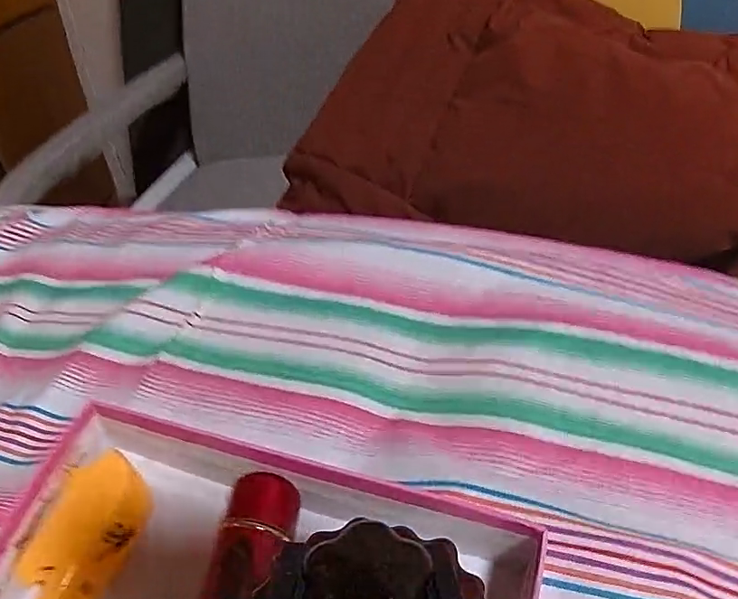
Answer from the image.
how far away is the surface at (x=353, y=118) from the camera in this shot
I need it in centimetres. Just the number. 42
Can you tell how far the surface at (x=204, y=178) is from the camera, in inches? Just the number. 35
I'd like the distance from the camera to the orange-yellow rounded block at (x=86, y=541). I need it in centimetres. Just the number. 17
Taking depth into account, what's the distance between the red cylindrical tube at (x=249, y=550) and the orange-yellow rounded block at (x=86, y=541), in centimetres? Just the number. 6
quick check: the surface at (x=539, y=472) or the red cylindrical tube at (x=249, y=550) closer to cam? red cylindrical tube at (x=249, y=550)
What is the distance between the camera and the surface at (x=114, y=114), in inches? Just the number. 28
